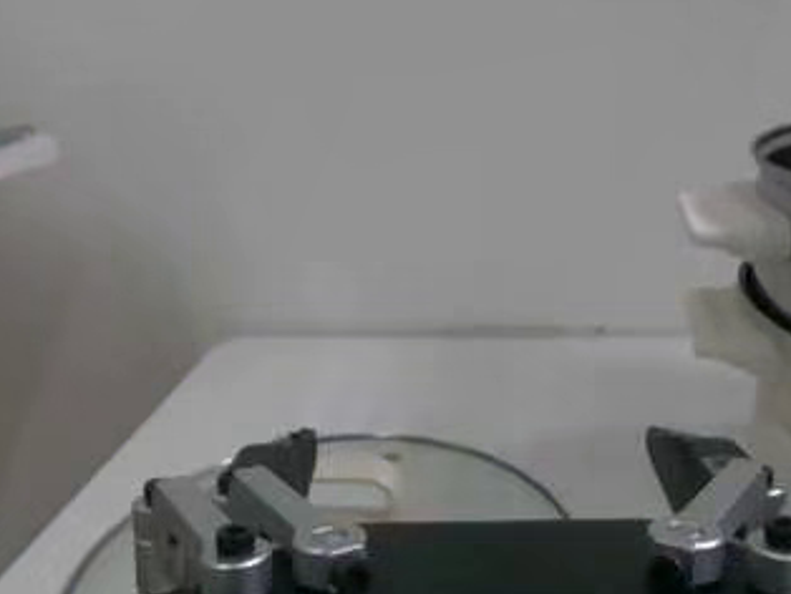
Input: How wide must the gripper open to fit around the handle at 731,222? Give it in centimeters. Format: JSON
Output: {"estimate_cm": 4.8}
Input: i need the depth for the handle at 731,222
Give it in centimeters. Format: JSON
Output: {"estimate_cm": 38.4}
